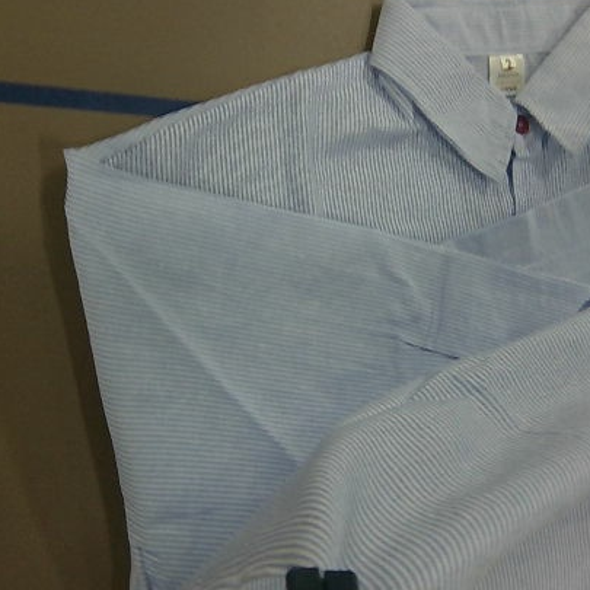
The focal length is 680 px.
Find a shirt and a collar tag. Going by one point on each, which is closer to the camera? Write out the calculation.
Shirt: at (268, 277), depth ≈ 35.7 cm
Collar tag: at (504, 66), depth ≈ 41.3 cm
Compare the depths: 35.7 < 41.3
Closer to the camera: shirt
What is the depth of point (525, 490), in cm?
23.9
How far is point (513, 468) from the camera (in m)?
0.245
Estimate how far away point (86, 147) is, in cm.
32.5
